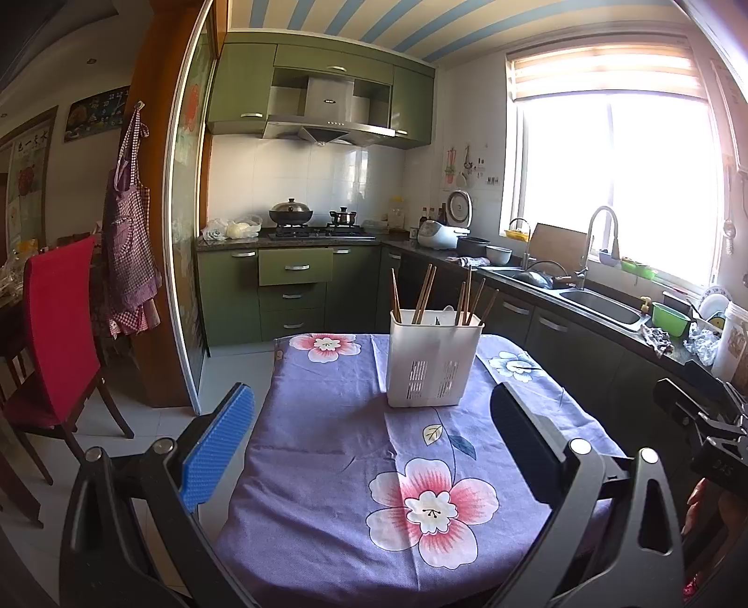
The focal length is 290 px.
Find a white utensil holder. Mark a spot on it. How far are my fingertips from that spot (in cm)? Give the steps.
Where the fingertips would meet: at (371, 381), depth ≈ 13.1 cm
White utensil holder: at (429, 362), depth ≈ 43.4 cm
Forward = object depth − fingertip depth = 43.4 − 13.1 = 30.3 cm
Right of the fingertips ≈ 9.0 cm
Down from the fingertips ≈ 5.2 cm
Distance = √(forward² + right² + down²) = √(30.3² + 9.0² + 5.2²) = 32.0 cm
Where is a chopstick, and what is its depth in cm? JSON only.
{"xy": [398, 315], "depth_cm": 45.2}
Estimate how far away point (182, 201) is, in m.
1.229
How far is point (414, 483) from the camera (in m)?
0.315
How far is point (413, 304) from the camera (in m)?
1.735
